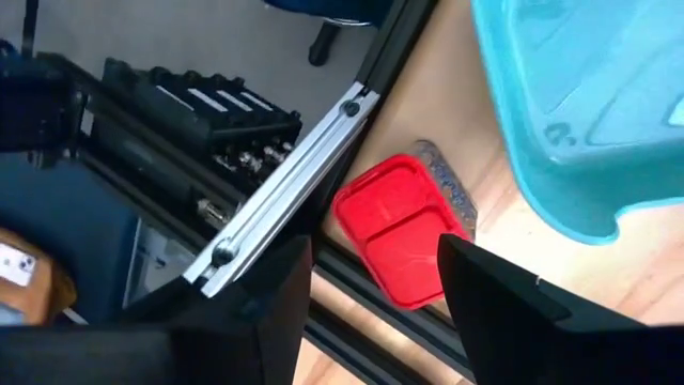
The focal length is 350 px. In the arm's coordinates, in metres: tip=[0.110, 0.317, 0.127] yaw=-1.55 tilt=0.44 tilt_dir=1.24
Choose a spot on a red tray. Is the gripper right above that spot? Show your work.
Red tray: at (401, 229)
Going straight down, the gripper lands at: (411, 212)
Error right in the image ≈ -0.004 m
Error up in the image ≈ -0.008 m
Image right, in the arm's axes = (cos(yaw), sin(yaw)) = (cos(-1.55), sin(-1.55)) = (0.021, -1.000)
Image up, in the arm's axes = (-sin(yaw), cos(yaw)) = (1.000, 0.021)
Move = error right × image right + error up × image up = -0.004 × (0.021, -1.000) + (-0.008) × (1.000, 0.021) = (-0.008, 0.004) m
New position = tip + move = (0.110, 0.317) + (-0.008, 0.004) = (0.102, 0.321) m
Length of the move = √((-0.008)² + 0.004²) = 0.009 m
Lined up (within 0.02 m)? 0.009 < 0.02, so yes
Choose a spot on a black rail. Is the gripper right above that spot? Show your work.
Black rail: at (391, 48)
Going straight down, the gripper lands at: (411, 212)
Error right in the image ≈ -0.034 m
Error up in the image ≈ 0.084 m
Image right, in the arm's axes = (cos(yaw), sin(yaw)) = (cos(-1.55), sin(-1.55)) = (0.021, -1.000)
Image up, in the arm's axes = (-sin(yaw), cos(yaw)) = (1.000, 0.021)
Move = error right × image right + error up × image up = -0.034 × (0.021, -1.000) + 0.084 × (1.000, 0.021) = (0.083, 0.036) m
New position = tip + move = (0.110, 0.317) + (0.083, 0.036) = (0.193, 0.353) m
Length of the move = √(0.083² + 0.036²) = 0.090 m
Lined up (within 0.02 m)? 0.090 ≥ 0.02, so no
